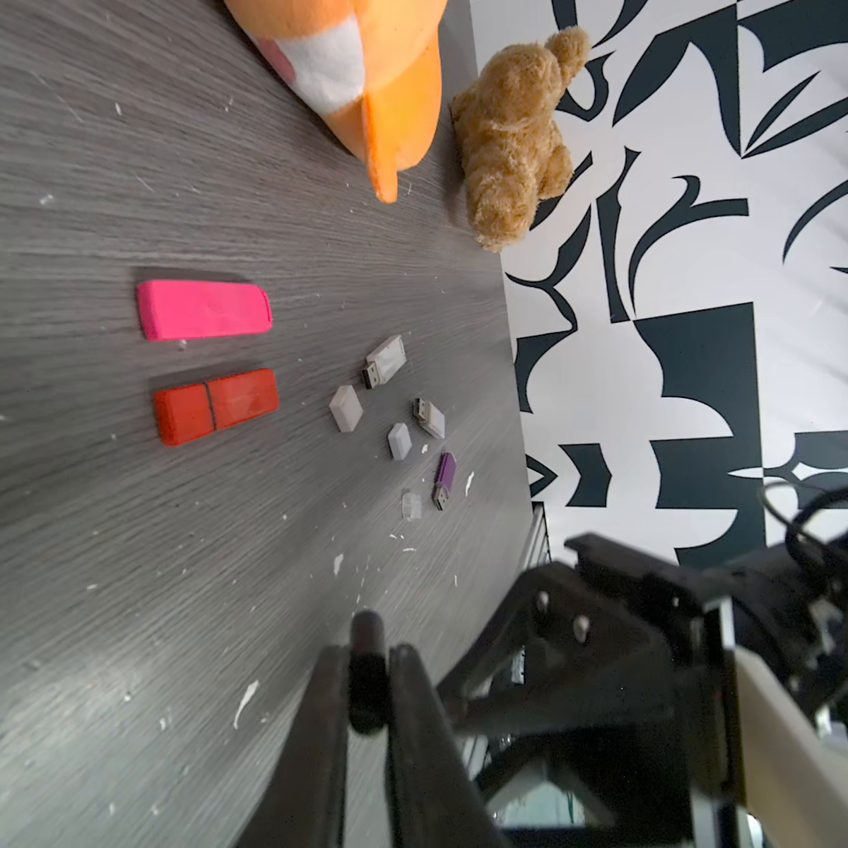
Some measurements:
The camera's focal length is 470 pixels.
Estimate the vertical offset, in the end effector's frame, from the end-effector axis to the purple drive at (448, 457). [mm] 122 down
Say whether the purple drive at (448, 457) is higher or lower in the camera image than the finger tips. higher
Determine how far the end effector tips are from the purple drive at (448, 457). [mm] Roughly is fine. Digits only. 304
